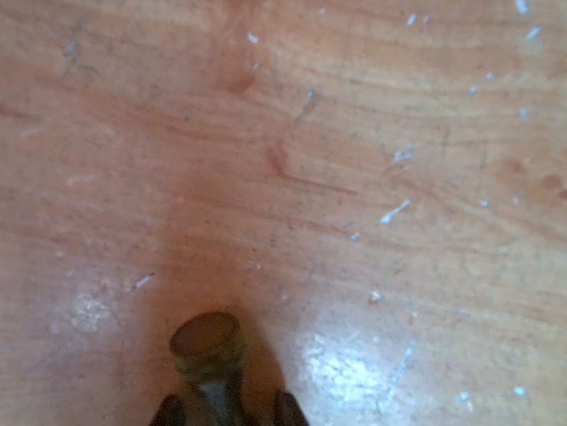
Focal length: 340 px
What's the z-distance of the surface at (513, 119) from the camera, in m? about 0.096 m
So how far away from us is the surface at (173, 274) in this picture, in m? about 0.085 m
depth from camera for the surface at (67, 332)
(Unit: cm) about 8.2 cm
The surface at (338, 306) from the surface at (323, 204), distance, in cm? about 2.7 cm
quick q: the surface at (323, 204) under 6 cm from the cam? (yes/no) no
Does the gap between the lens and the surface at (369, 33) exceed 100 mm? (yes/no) no
